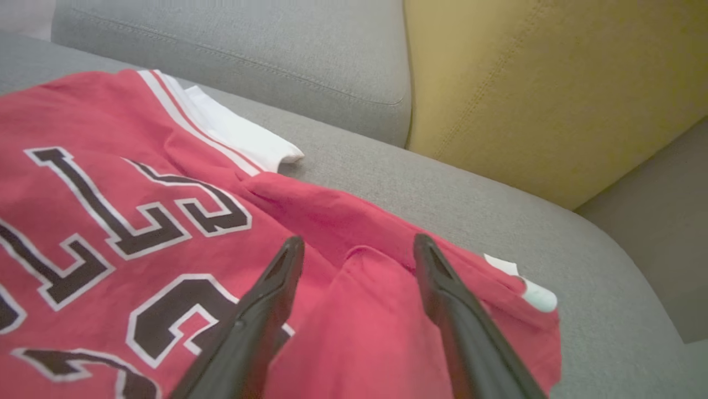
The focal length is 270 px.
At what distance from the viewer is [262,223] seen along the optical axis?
14.2 cm

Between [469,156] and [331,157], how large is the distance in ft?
0.813

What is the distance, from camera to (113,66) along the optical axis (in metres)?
0.248

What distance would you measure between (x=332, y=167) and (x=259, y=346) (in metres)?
0.179

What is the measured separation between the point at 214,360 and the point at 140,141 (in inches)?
5.99

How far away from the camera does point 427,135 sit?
0.435 metres

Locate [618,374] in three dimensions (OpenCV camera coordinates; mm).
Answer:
(198, 114, 194)

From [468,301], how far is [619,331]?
0.255 metres

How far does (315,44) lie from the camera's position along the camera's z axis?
408mm

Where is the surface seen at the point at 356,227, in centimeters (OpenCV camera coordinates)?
(0.1, 0.3, 15.0)

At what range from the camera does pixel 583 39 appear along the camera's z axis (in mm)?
267

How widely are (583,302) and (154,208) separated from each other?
0.315 metres

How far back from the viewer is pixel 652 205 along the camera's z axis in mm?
375

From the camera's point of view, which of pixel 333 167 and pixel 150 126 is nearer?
pixel 150 126

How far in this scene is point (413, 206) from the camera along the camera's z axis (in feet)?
0.759

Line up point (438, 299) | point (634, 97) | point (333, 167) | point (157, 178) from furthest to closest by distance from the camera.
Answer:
point (634, 97) > point (333, 167) > point (157, 178) > point (438, 299)

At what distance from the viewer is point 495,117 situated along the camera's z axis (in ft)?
1.144

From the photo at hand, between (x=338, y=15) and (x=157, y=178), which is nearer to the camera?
(x=157, y=178)

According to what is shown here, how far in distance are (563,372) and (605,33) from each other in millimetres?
323

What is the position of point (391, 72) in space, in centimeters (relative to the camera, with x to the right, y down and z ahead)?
(6.3, -25.5, 46.4)

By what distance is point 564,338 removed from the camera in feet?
0.642

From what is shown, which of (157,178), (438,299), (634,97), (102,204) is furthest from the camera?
(634,97)
